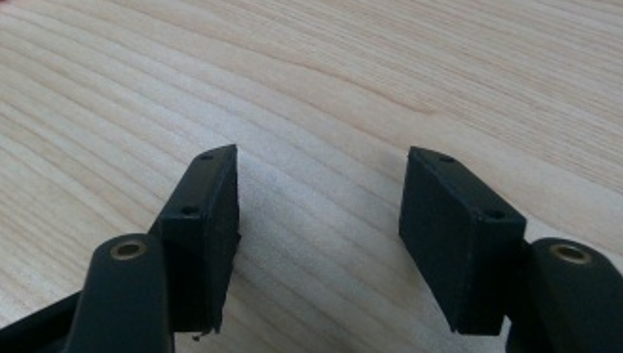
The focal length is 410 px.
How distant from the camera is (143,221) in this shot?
4.25 inches

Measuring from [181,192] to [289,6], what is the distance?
102 mm

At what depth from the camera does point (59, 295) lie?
9.8cm

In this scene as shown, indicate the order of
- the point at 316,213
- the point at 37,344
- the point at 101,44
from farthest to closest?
the point at 101,44 → the point at 316,213 → the point at 37,344

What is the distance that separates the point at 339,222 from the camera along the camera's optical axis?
0.112 m

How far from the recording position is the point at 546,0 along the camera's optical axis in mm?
159

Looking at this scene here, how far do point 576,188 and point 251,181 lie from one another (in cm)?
9.1

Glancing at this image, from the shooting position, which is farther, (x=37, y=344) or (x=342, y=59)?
(x=342, y=59)

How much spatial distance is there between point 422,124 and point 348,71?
0.098 feet

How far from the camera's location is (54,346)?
0.196ft

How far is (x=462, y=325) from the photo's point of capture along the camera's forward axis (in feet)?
0.250

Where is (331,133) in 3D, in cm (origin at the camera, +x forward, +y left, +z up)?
(12.5, -0.6, 1.3)

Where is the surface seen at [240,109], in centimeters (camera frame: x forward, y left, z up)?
(12.7, 2.2, 2.1)

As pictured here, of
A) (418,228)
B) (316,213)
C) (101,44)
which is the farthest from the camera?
(101,44)

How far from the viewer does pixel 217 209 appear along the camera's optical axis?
7.4 centimetres

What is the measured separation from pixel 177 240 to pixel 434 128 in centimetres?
8.9

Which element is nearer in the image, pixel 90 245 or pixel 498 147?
pixel 90 245

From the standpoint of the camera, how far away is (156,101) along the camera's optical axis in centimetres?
12.7

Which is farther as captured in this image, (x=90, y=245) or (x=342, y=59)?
(x=342, y=59)

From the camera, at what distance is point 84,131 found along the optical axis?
120 mm

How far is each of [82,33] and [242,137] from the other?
74 mm

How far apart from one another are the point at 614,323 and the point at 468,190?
0.094 feet

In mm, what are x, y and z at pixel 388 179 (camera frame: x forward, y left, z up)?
(119, -21, -1)
